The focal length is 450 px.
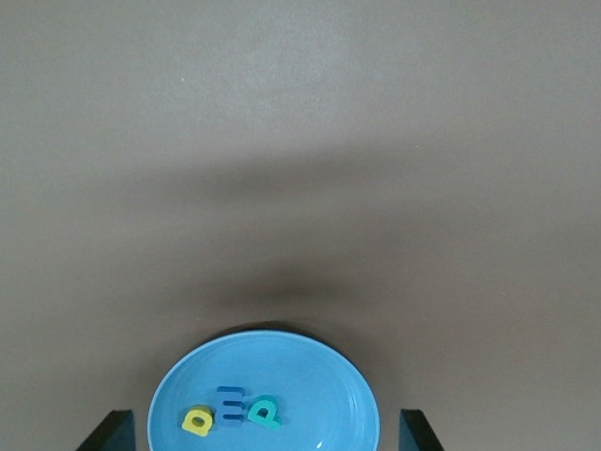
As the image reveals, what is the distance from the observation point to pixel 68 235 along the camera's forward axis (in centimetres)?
35.2

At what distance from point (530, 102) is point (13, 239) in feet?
1.363

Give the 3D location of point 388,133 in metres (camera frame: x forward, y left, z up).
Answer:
(0.346, -0.067, 0.069)

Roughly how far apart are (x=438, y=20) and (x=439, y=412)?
0.329 metres

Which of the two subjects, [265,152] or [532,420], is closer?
[265,152]

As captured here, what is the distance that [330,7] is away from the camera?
324 mm

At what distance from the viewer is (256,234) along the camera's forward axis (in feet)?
1.177

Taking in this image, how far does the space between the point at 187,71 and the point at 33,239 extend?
0.589ft

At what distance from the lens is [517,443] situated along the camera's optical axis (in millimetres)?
416

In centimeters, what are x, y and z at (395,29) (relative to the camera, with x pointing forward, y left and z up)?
(32.9, -6.8, 14.0)

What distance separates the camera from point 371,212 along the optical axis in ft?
1.178

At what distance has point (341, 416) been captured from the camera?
39.2 cm

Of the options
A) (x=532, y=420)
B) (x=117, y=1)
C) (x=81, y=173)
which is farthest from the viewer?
(x=532, y=420)

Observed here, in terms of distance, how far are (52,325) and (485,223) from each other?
36.8cm

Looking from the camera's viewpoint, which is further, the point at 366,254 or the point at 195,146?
the point at 366,254

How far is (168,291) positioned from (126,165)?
0.106m

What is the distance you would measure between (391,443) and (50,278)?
335 millimetres

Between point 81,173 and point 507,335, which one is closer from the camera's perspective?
point 81,173

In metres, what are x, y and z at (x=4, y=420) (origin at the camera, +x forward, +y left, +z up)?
(0.385, 0.264, -0.173)

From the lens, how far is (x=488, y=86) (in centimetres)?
34.1

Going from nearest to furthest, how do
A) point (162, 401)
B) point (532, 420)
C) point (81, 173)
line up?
point (81, 173) → point (162, 401) → point (532, 420)

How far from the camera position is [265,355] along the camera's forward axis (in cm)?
37.8

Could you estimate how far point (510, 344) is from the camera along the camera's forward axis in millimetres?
392
